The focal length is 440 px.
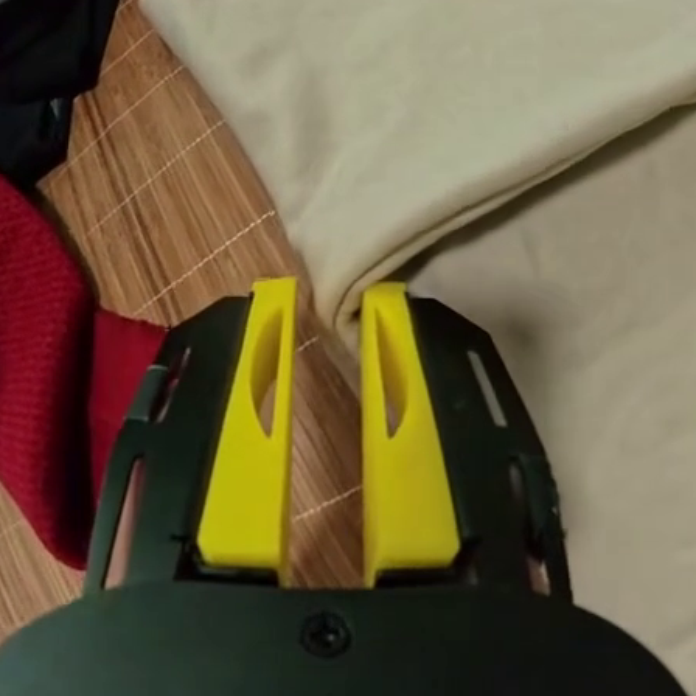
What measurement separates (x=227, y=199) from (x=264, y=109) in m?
0.066

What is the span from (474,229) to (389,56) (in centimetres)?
11.0

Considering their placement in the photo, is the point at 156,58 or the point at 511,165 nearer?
the point at 511,165

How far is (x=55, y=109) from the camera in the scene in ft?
0.993

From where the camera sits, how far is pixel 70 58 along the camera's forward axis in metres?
0.285

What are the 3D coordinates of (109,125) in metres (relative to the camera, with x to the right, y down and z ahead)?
(-0.196, -0.178, 0.295)

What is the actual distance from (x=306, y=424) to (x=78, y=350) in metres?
0.168

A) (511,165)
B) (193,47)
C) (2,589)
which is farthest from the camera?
(2,589)

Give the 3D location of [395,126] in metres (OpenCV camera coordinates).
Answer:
(0.026, -0.114, 0.209)

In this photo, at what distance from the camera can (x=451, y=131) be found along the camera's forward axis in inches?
7.82

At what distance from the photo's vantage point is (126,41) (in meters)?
0.296

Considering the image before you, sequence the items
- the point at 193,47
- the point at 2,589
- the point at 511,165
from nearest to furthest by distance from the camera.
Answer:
the point at 511,165, the point at 193,47, the point at 2,589

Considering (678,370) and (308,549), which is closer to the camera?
(678,370)

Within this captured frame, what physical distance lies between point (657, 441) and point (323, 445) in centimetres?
18.1

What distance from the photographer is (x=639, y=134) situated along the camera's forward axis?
0.189 m

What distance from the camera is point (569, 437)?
0.673 ft

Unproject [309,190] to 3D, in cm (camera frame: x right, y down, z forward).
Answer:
(-2.0, -8.3, 22.0)

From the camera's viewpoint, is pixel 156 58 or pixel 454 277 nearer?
pixel 454 277

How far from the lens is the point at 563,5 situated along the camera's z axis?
0.182 meters

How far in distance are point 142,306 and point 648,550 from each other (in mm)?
343

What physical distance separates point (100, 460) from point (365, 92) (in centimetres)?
29.2

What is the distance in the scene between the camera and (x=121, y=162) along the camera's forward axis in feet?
0.949

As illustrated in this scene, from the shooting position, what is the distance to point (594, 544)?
0.202m
